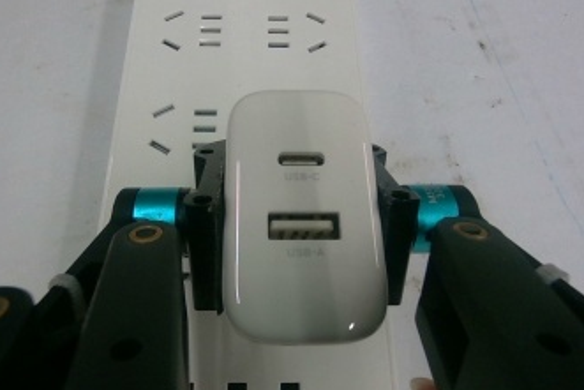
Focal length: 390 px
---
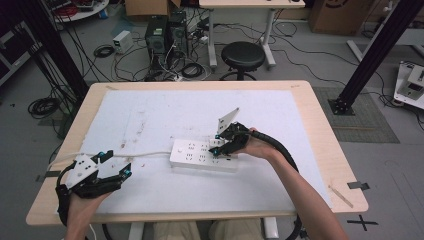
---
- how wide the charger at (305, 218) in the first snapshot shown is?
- My estimate is 0.034 meters.
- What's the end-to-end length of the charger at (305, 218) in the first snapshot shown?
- Around 0.059 meters, longest side.
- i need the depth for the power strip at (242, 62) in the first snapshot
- Approximately 0.137 meters.
